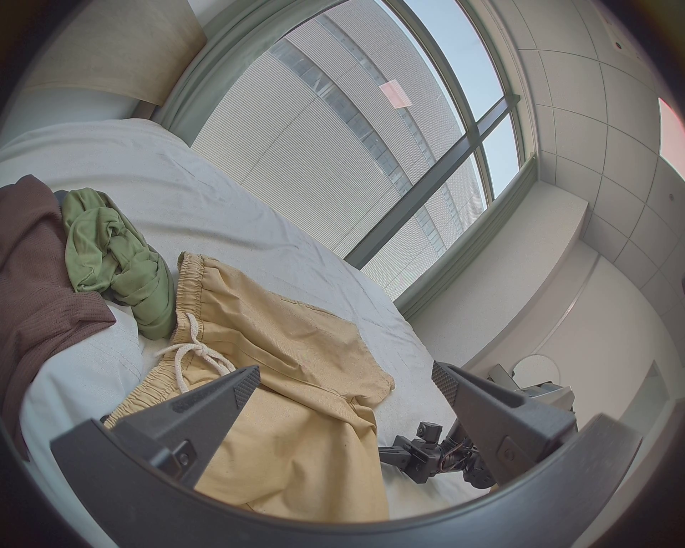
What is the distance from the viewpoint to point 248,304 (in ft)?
0.821

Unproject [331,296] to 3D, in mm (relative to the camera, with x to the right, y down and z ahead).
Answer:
(-37, 76, 625)

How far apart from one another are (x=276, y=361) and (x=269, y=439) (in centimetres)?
8.6

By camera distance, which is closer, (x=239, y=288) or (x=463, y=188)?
(x=239, y=288)

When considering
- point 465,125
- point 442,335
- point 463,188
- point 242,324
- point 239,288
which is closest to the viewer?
point 242,324

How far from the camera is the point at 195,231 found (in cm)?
31.3

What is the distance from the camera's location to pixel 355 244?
60.18 inches

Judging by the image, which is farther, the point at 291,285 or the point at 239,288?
the point at 291,285

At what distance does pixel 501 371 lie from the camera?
1.461 m

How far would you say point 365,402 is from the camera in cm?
29.6

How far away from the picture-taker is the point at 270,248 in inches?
21.33

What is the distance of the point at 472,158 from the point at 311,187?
60.89 inches

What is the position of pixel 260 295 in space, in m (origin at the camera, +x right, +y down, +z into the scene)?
(-0.130, 0.034, 0.277)

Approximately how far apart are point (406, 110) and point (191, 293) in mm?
1579

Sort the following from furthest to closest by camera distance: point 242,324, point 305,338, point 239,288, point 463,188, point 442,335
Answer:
point 442,335, point 463,188, point 305,338, point 239,288, point 242,324

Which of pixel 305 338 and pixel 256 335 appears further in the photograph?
pixel 305 338

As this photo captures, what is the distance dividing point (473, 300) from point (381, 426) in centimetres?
194.2

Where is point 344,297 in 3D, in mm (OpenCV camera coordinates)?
(9, 89, 713)

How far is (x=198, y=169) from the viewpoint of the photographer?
0.533m

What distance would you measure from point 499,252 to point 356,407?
2.325 metres

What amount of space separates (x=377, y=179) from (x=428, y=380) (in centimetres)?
129.1

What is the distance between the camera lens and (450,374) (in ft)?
0.244

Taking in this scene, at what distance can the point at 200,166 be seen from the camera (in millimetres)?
560
